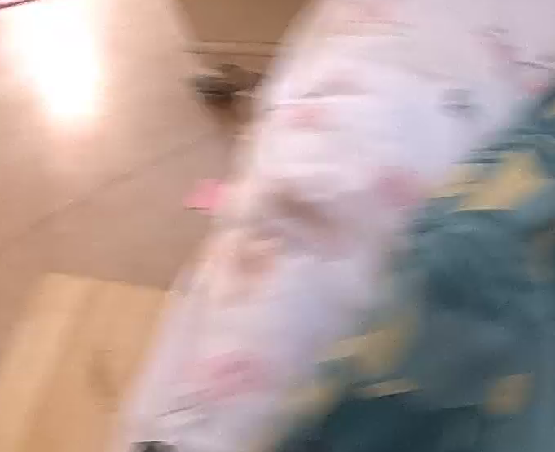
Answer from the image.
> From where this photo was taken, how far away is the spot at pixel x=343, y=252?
0.17 m
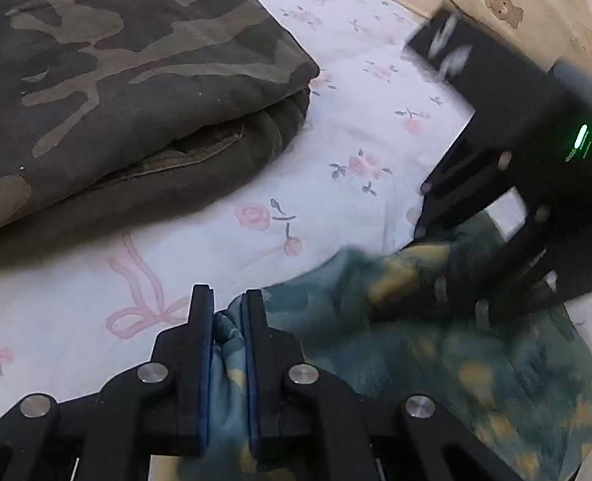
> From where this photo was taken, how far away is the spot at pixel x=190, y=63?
0.21 m
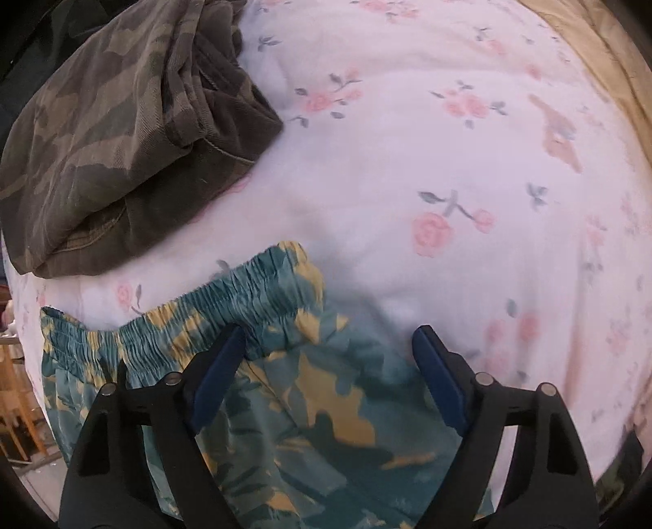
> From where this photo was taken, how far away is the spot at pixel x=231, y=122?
0.10 m
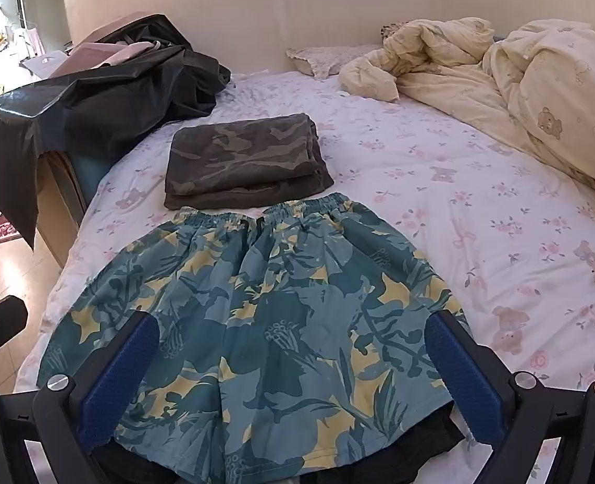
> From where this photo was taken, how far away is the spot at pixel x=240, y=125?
0.61 m
